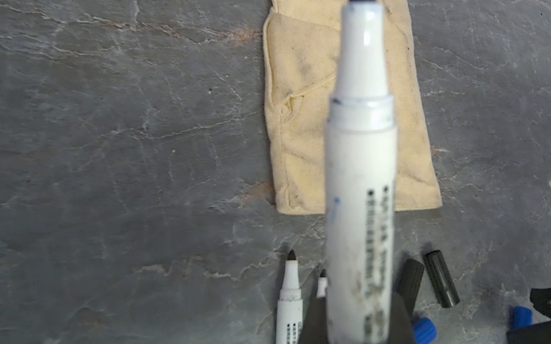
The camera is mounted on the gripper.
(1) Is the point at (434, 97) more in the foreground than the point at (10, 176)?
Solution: No.
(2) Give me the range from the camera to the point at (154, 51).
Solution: Along the camera's viewing axis, the point at (154, 51) is 8.2 inches out.
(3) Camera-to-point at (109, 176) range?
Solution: The point at (109, 176) is at a depth of 7.4 inches.
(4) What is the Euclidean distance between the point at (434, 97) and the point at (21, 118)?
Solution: distance from the point at (434, 97) to the point at (21, 118) is roughly 10.8 inches
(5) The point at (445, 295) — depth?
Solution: The estimated depth of the point at (445, 295) from the camera is 8.6 inches.
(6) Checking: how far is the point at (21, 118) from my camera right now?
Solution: From where the picture was taken, the point at (21, 118) is about 7.2 inches away.
